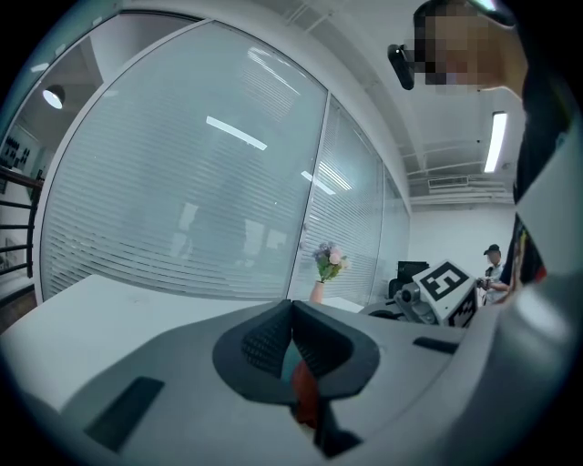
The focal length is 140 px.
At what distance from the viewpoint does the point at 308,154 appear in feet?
2.293

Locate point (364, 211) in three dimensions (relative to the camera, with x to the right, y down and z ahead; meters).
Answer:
(0.634, -0.185, 1.099)

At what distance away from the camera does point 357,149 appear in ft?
3.462

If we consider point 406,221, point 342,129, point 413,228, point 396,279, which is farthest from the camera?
point 413,228

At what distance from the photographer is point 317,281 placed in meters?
0.600

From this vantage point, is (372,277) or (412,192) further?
(412,192)

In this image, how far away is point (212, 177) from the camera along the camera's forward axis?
44.2cm

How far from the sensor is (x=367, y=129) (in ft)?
3.958

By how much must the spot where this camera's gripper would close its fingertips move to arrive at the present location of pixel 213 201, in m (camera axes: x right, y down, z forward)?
(-0.288, -0.166, 0.340)

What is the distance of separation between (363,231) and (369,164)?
70.8 cm

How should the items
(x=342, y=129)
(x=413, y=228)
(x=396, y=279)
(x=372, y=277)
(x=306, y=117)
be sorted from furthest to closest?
(x=413, y=228) → (x=372, y=277) → (x=396, y=279) → (x=342, y=129) → (x=306, y=117)

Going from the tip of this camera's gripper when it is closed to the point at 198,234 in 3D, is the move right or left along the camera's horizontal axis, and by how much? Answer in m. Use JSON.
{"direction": "left", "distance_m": 0.331}

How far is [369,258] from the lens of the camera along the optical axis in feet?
3.897

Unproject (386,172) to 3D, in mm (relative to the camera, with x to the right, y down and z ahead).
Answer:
(1269, -808, 1532)

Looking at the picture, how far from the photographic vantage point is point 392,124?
1.737 metres

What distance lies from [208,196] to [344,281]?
98.8cm

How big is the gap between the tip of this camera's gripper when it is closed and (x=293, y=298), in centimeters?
61.8

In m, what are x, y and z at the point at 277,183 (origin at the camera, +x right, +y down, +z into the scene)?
(-0.064, -0.225, 0.599)

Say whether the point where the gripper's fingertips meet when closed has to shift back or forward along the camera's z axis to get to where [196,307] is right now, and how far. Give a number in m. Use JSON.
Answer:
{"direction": "forward", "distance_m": 0.234}

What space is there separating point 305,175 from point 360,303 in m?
1.231

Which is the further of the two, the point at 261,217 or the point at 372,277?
the point at 372,277

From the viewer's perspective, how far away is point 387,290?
169.8cm

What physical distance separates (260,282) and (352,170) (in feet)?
3.394

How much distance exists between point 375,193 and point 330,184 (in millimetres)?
787

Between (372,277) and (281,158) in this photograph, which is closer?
(281,158)

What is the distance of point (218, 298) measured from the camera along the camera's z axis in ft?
1.497

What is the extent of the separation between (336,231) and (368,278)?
74.7 centimetres
